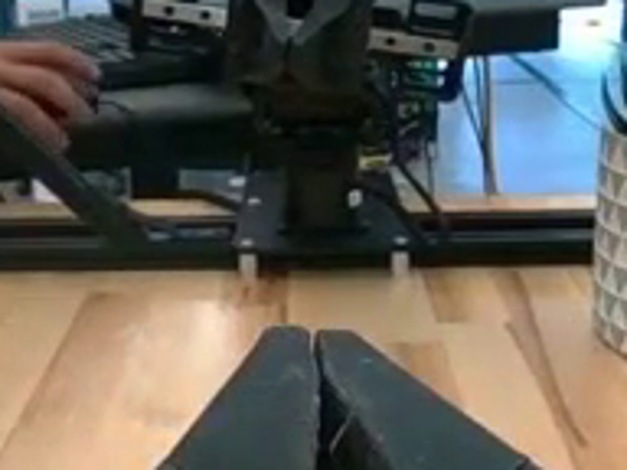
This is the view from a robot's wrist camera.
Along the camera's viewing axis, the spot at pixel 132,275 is 76.3 cm out.
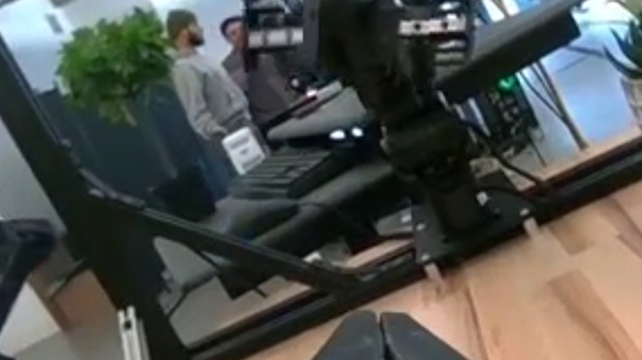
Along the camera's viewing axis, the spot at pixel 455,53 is 56.2 cm out.
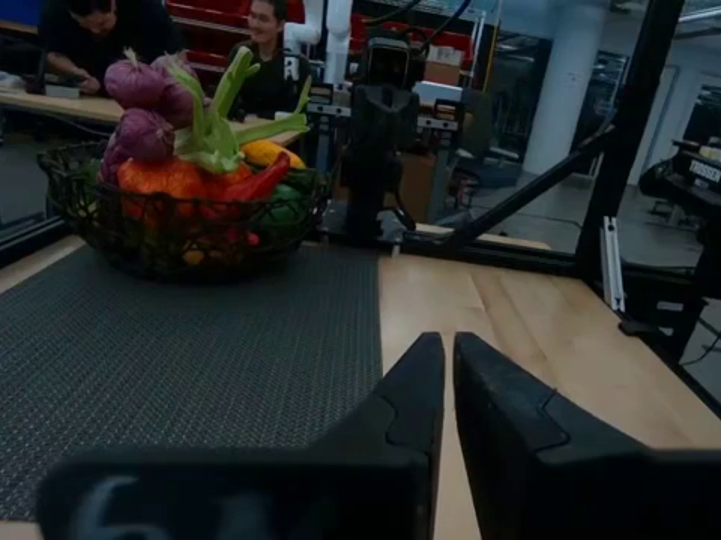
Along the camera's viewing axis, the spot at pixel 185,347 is 43.8 cm out.
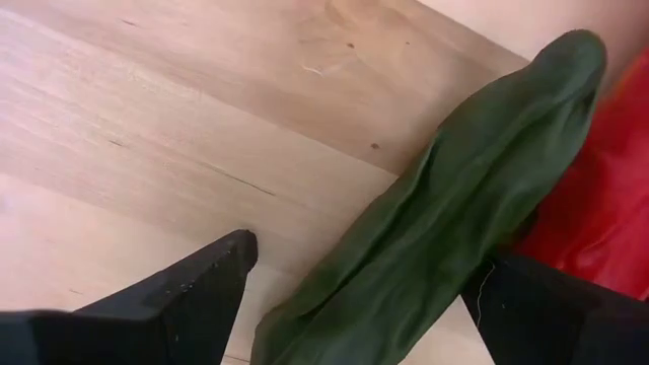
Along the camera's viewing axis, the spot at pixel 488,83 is 9.3 cm out.
